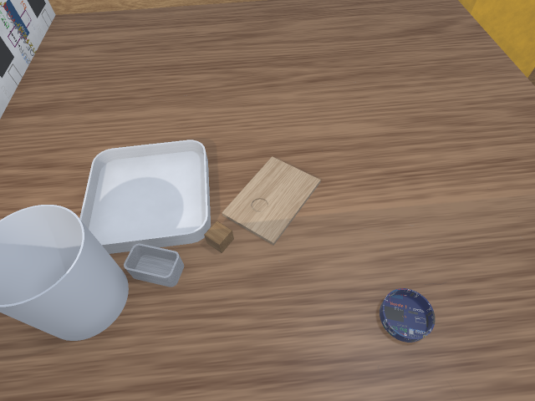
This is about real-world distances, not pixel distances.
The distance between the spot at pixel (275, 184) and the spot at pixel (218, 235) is 0.15 meters.
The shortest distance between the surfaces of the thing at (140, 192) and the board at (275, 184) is 0.02 meters.
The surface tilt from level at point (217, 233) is 0°.
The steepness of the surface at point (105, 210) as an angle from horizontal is 0°.
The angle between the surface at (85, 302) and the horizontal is 89°.
